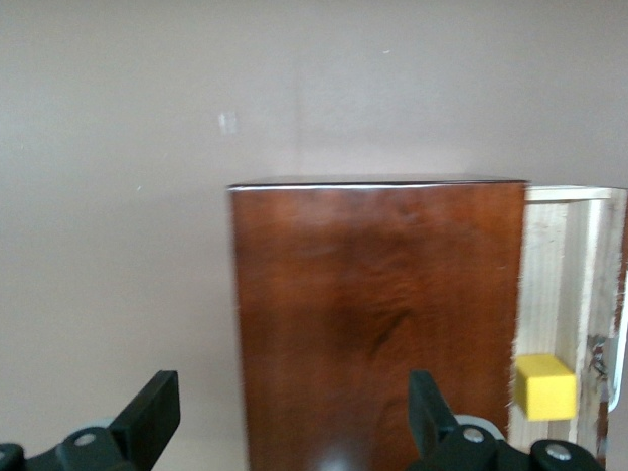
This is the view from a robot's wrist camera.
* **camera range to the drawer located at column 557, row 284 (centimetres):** 43.6
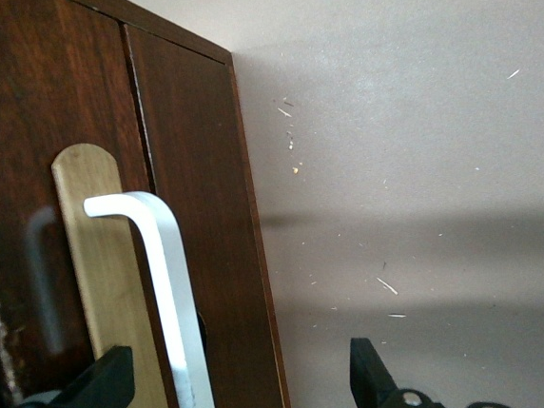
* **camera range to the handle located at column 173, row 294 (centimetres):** 12.7
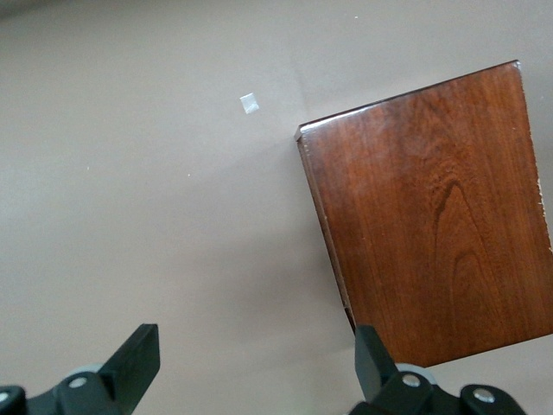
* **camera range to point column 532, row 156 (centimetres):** 38.9
